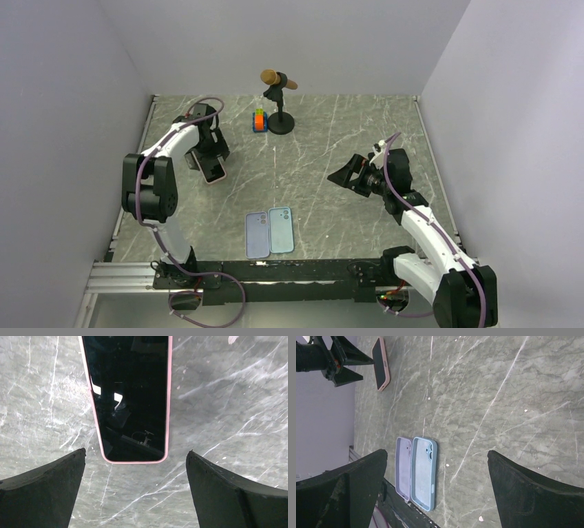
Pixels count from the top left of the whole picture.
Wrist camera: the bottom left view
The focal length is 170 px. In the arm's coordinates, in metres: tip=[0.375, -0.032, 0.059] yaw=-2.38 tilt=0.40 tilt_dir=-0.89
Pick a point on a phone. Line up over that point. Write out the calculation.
Phone: pixel (129, 396)
Spot straight below the gripper: (135, 431)
Error right in the image ≈ -0.005 m
Error up in the image ≈ 0.039 m
Image right, in the arm's axes = (cos(yaw), sin(yaw)) = (cos(-2.38), sin(-2.38)) = (-0.724, -0.690)
Image up, in the arm's axes = (-sin(yaw), cos(yaw)) = (0.690, -0.724)
Move = error right × image right + error up × image up = -0.005 × (-0.724, -0.690) + 0.039 × (0.690, -0.724) = (0.031, -0.025) m
Goal = tip + move = (0.375, -0.032) + (0.031, -0.025) = (0.406, -0.057) m
Distance to move = √(0.031² + (-0.025)²) = 0.040 m
Lined up already (within 0.02 m)? 0.040 ≥ 0.02, so no
